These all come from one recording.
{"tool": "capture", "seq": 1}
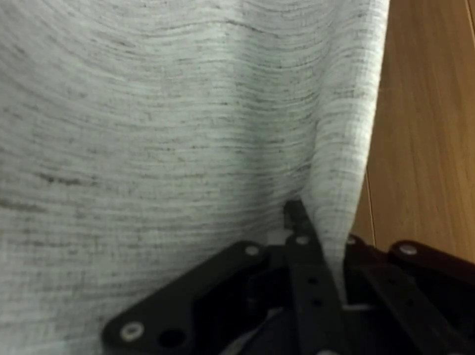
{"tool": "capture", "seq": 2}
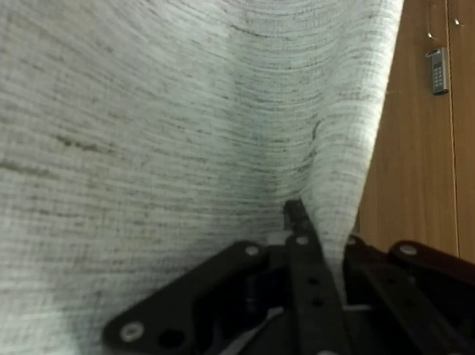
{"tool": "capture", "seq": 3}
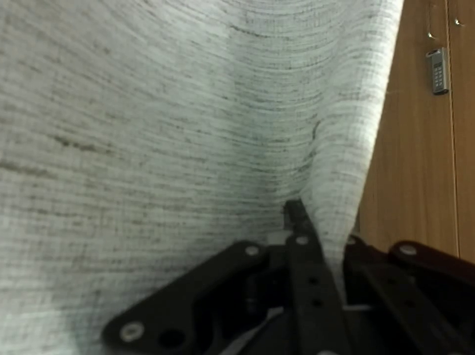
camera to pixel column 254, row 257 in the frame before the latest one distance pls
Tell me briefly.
Roughly 11.7 centimetres.
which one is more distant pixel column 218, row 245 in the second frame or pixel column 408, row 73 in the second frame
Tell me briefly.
Pixel column 408, row 73 in the second frame is further away.
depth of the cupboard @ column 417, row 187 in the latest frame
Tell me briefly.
Approximately 111.3 centimetres.
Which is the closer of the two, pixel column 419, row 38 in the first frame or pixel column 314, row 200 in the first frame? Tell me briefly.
It's pixel column 314, row 200 in the first frame.
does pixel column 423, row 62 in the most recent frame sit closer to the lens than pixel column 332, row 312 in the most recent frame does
No
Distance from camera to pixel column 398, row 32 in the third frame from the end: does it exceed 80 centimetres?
Yes
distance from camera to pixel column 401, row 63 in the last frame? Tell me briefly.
Approximately 117.8 centimetres.
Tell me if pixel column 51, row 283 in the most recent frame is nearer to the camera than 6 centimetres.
No
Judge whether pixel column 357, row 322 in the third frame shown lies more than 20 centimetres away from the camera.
No
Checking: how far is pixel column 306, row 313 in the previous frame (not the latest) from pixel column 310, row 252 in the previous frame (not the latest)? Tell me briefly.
Looks like 3.6 centimetres.
